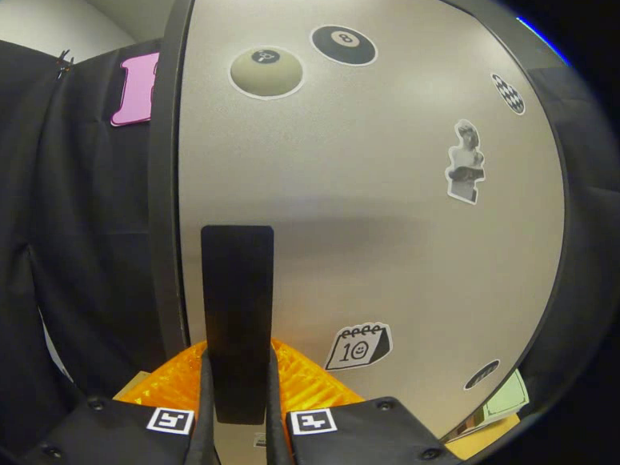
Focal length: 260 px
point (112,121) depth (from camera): 611 mm
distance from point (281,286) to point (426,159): 128 mm
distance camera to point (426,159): 150 mm
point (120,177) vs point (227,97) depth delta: 512 mm
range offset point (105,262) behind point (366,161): 501 mm
